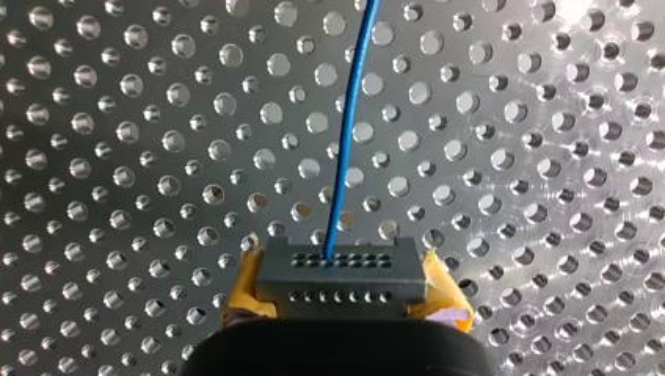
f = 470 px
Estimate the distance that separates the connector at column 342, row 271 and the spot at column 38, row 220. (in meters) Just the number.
0.171

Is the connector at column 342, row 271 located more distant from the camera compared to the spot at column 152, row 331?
Nope.

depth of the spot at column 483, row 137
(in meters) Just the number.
0.203

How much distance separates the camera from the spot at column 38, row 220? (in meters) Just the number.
0.217

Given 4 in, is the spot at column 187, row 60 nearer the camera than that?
Nope.

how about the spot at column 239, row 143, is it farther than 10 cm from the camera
Yep.

